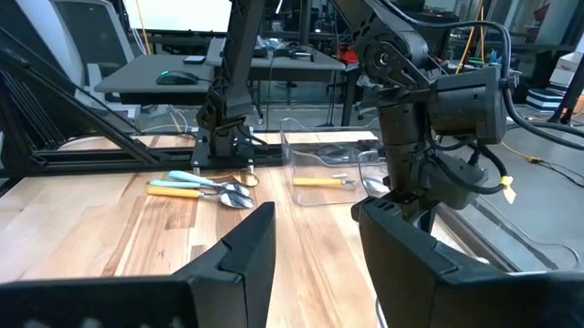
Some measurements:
Moving forward 230 millimetres along where it's aimed, does the hand stay short of the spoon at x=232, y=199? Return a boolean.
Answer: true
side-to-side offset of the spoon at x=232, y=199 from fingertips
Answer: 124 millimetres left
